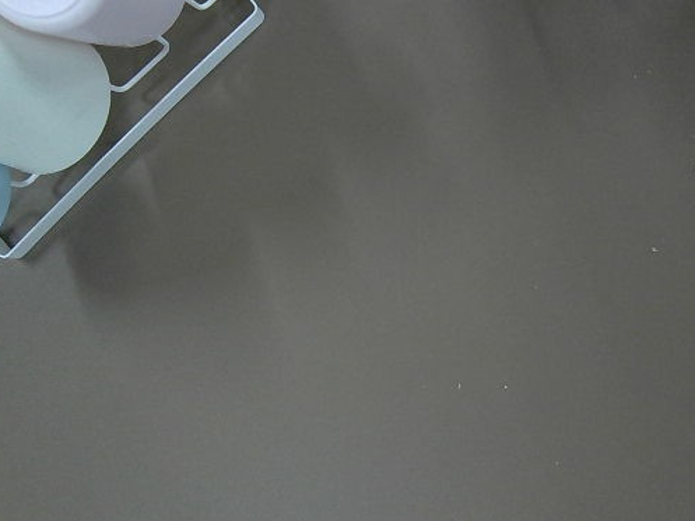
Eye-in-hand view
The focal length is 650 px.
Going straight from the surface at (418, 461) to the surface at (280, 294) covers 12.9 centimetres.
A string stretched from the surface at (466, 326) to the surface at (595, 37) would measure 18.4 centimetres.
Depth comparison of the surface at (6, 162) and the surface at (466, 326): the farther is the surface at (466, 326).
The surface at (418, 461) is at a depth of 38.3 centimetres.
The surface at (595, 37) appears at a camera distance of 36.5 centimetres.
The scene depth at the surface at (280, 294) is 40.0 centimetres.
